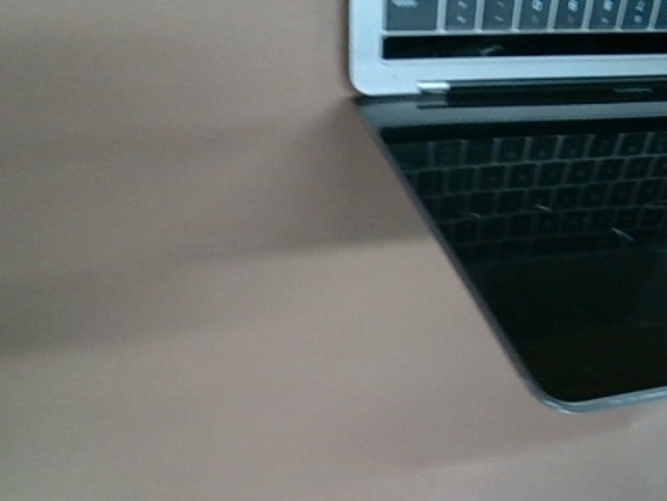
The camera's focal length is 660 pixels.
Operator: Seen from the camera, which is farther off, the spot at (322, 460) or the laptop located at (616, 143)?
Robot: The spot at (322, 460).
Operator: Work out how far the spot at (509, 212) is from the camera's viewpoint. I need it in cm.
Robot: ~22.9 centimetres.
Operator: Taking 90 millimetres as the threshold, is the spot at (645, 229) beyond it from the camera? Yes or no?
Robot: Yes.
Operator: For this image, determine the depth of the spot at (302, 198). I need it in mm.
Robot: ~341 millimetres.
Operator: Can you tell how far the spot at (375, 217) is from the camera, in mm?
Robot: ~355 millimetres.
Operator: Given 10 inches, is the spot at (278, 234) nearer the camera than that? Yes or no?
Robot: No.
